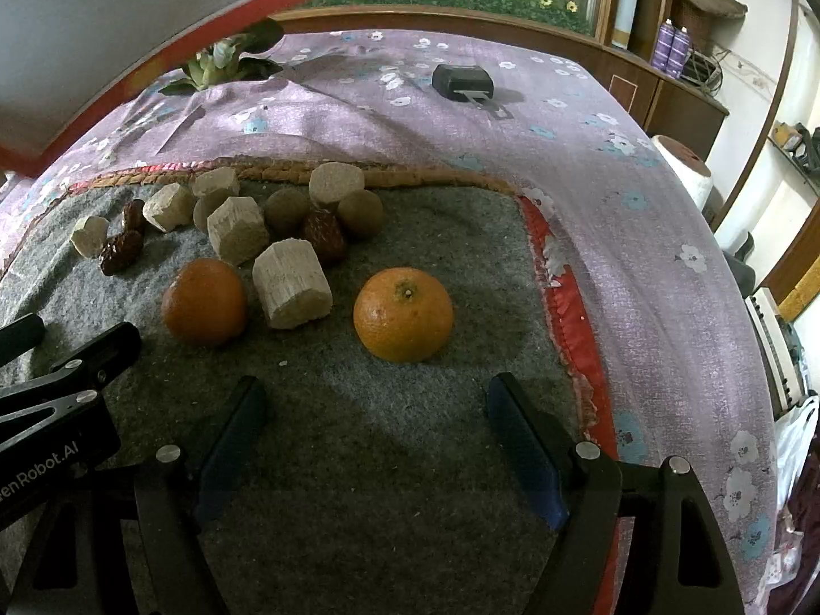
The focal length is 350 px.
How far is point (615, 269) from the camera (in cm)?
14.3
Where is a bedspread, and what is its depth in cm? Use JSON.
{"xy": [601, 199], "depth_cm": 18.8}
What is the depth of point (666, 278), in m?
0.146
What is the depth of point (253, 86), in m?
0.297
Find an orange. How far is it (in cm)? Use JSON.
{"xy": [403, 308], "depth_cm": 10.8}
